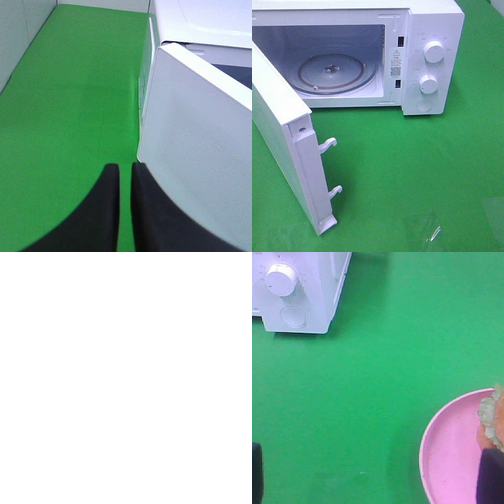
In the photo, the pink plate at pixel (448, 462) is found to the right of the gripper.
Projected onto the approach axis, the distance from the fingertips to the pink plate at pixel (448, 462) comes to 8.9 inches.
